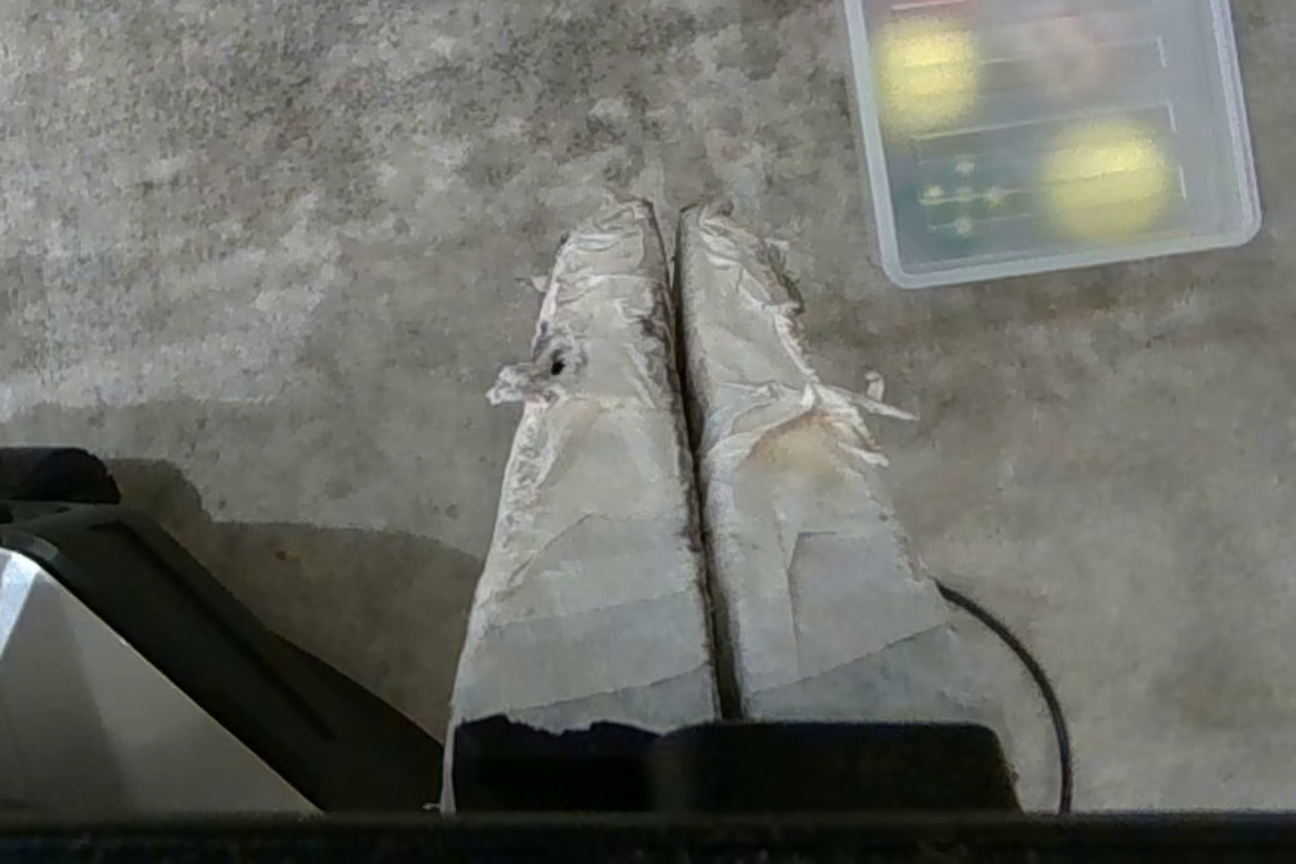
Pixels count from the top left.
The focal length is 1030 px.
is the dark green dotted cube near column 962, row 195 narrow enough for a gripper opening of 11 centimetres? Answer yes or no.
yes
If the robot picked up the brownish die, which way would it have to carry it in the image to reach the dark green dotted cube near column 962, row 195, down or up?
down
